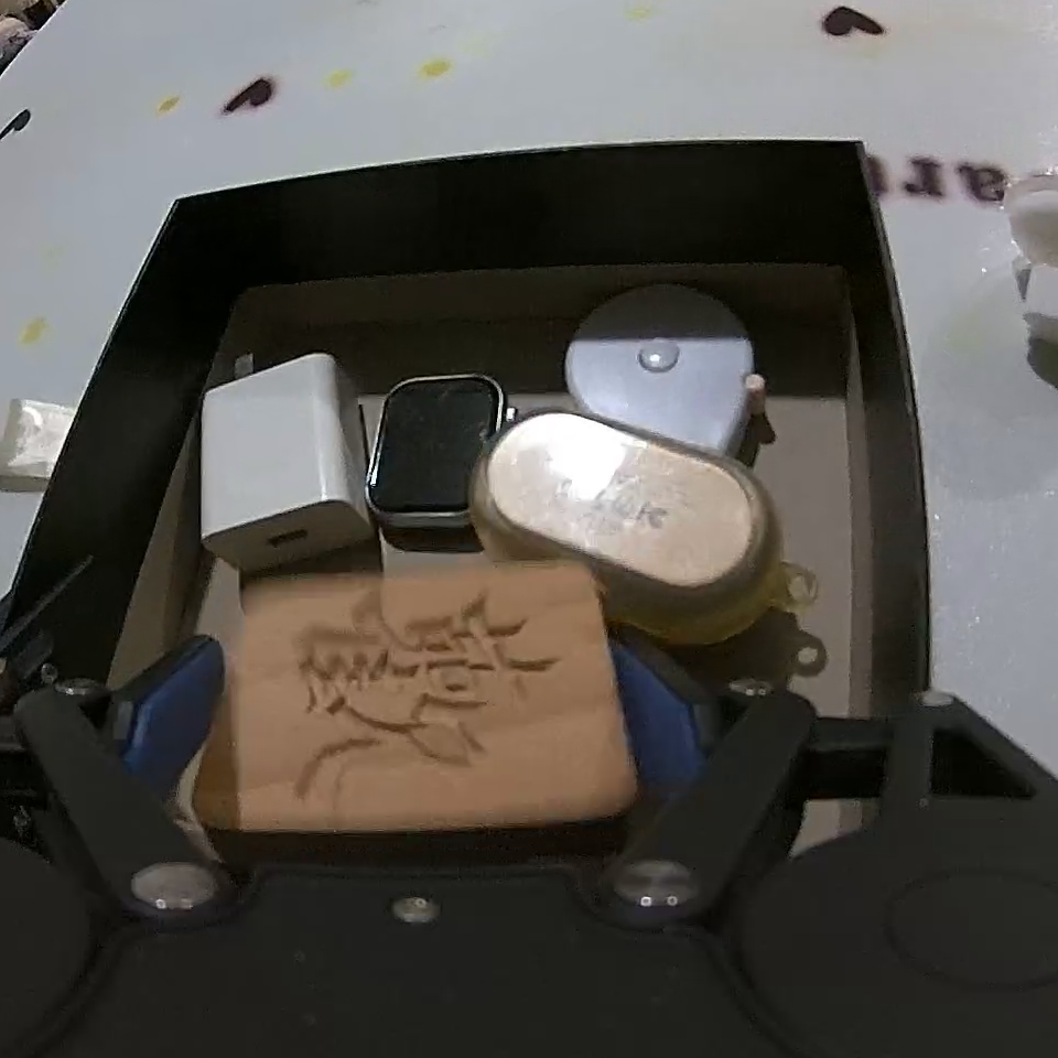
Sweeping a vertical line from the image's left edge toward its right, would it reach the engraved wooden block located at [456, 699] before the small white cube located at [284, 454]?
No.
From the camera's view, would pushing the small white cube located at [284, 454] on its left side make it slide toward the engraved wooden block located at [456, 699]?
Yes.
